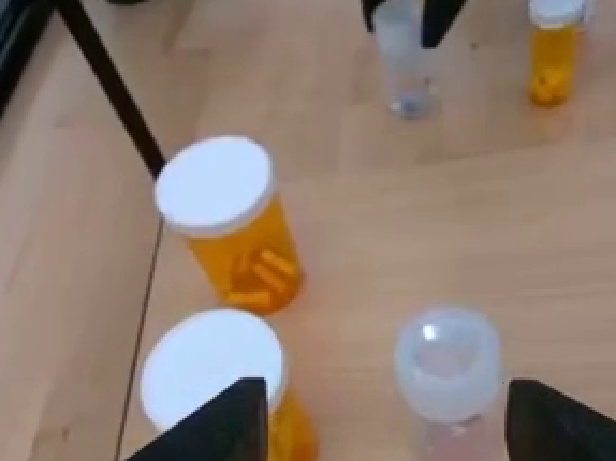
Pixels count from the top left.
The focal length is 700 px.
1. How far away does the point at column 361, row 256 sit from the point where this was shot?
~12.1 inches
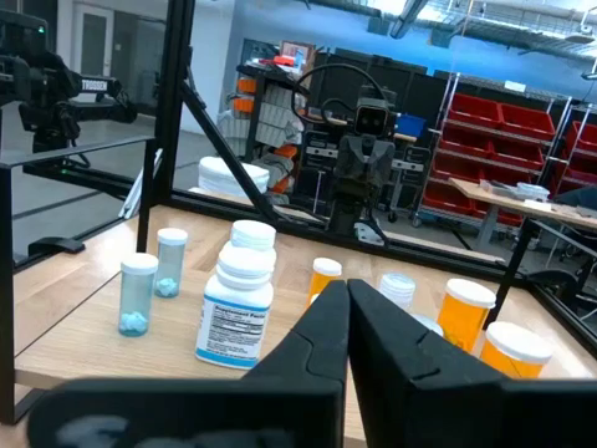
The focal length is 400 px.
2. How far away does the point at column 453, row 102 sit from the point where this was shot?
~167.2 inches
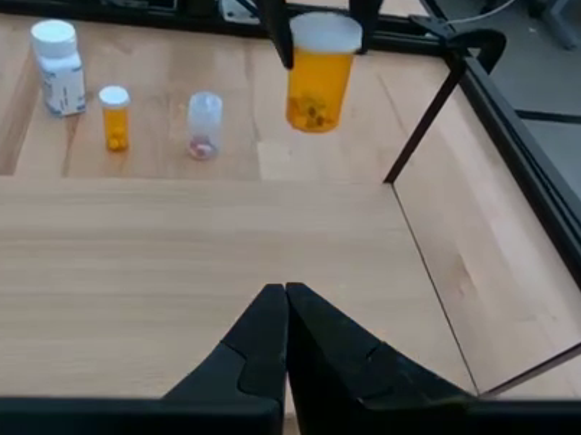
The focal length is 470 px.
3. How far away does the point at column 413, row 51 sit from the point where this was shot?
~27.7 inches
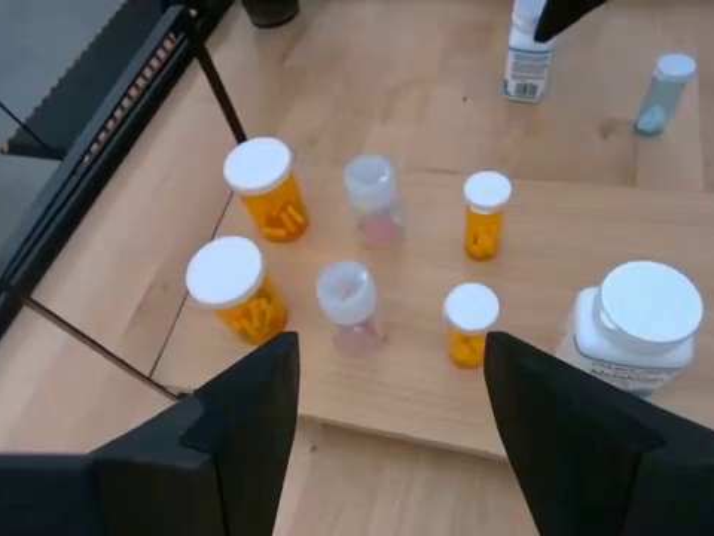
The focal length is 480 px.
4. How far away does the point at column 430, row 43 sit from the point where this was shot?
~20.8 inches
